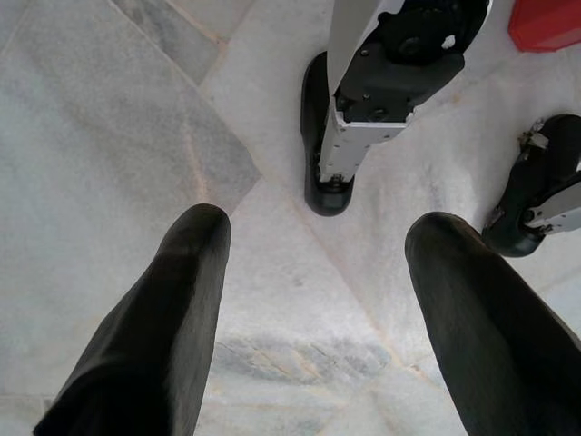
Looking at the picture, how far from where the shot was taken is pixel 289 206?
50.7 centimetres

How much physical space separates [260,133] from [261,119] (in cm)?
1.8

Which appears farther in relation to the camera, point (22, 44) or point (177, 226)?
point (22, 44)

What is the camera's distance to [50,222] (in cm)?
50.3

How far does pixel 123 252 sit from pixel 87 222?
6.1cm

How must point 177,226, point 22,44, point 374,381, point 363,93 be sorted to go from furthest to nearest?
point 374,381 → point 22,44 → point 363,93 → point 177,226

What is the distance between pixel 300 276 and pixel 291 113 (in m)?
0.225

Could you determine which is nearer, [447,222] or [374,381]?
[447,222]

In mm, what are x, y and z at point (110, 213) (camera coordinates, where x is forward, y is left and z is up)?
(503, 247, 8)

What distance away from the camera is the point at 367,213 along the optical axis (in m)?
0.516

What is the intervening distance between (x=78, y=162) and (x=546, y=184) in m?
0.597

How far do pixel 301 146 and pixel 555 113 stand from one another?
339 mm

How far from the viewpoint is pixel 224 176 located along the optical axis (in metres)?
0.494

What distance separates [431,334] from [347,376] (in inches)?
20.79

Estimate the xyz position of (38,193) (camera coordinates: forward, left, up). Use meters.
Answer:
(0.492, 0.338, 0.035)

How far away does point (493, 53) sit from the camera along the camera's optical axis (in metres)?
0.466

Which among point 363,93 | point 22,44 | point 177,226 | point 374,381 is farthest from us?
point 374,381

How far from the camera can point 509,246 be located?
492 millimetres

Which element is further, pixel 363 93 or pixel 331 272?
pixel 331 272

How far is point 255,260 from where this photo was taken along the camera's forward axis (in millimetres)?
523

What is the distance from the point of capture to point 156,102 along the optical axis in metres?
0.468

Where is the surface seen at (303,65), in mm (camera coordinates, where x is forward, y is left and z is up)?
(460, -13, 190)

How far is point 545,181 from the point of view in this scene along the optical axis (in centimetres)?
46.2
